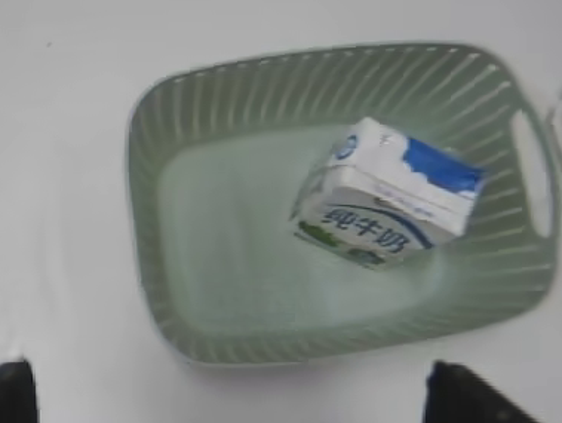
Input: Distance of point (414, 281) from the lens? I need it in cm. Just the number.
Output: 46.1
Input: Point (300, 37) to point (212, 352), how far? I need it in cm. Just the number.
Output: 22.0
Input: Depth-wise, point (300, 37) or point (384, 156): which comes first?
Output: point (384, 156)
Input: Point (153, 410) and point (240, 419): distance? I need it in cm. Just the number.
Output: 5.2
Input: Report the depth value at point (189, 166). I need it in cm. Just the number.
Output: 45.4
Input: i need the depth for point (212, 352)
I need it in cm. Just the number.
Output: 39.5
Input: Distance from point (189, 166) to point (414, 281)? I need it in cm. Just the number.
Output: 15.7
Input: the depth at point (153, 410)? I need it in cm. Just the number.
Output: 42.3
